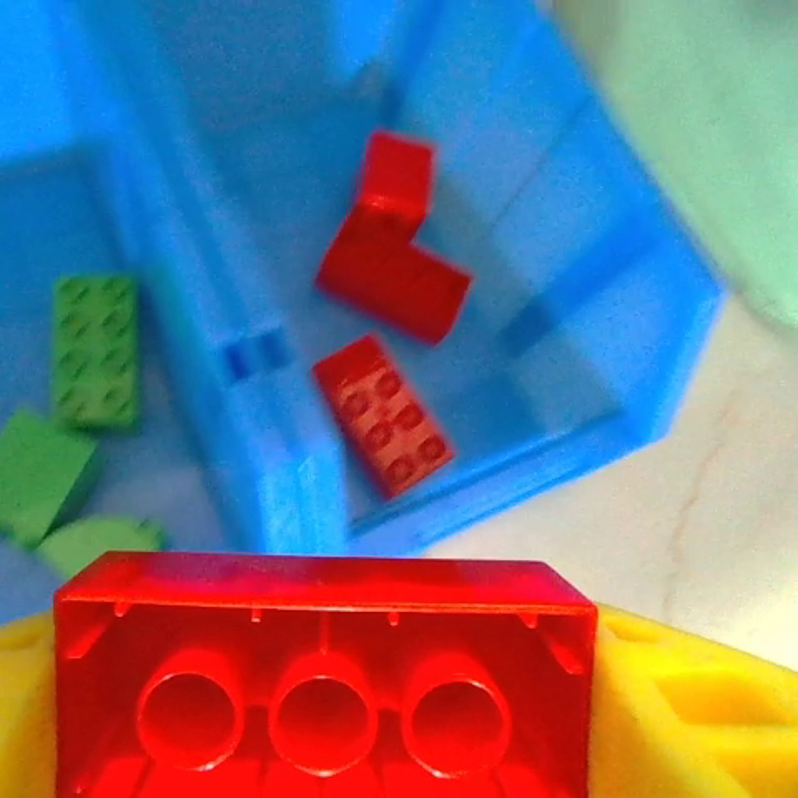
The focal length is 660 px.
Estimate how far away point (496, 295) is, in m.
0.302
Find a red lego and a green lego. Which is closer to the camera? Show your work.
Red lego: at (221, 674), depth: about 7.2 cm
Green lego: at (97, 315), depth: about 26.1 cm
Comparison: 7.2 < 26.1
Closer to the camera: red lego
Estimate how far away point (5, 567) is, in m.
0.244
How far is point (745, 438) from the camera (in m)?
0.324
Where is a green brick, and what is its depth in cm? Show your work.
Position in the image: (77, 544)
Opposite edges: (44, 558), (155, 523)
Apparent size = sqrt((155 - 44)^2 + (558 - 523)^2) = 116 px
True size: about 3.8 cm
Distance from the camera = focal length * true size / apparent size = 660 * 3.8 / 116 = 21.6 cm
